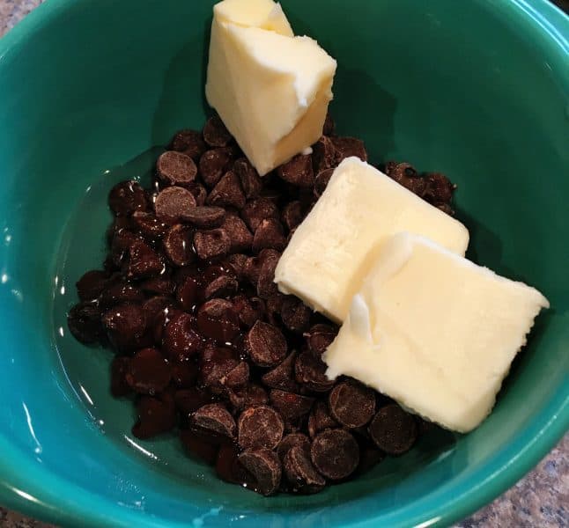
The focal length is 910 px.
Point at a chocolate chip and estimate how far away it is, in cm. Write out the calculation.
Pixel: (335, 454)
Opposite edges: (323, 431), (346, 476)
Apparent size = sqrt((346 - 323)^2 + (476 - 431)^2) = 51 px
Real size ≈ 1.0 cm
Depth = focal length * real size / apparent size = 910 * 1.0 / 51 = 17.8 cm
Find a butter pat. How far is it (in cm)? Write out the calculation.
Pixel: (434, 332)
Opposite edges: (344, 323), (524, 341)
Apparent size = sqrt((524 - 344)^2 + (341 - 323)^2) = 181 px
Real size ≈ 3.4 cm
Depth = focal length * real size / apparent size = 910 * 3.4 / 181 = 17.1 cm
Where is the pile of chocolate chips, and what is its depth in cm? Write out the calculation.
Pixel: (234, 318)
Opposite edges: (171, 143), (303, 492)
Apparent size = sqrt((303 - 171)^2 + (492 - 143)^2) = 373 px
Real size ≈ 8.1 cm
Depth = focal length * real size / apparent size = 910 * 8.1 / 373 = 19.8 cm
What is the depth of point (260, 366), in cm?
19.4
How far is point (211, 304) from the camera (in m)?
0.20
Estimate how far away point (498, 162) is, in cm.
19.9
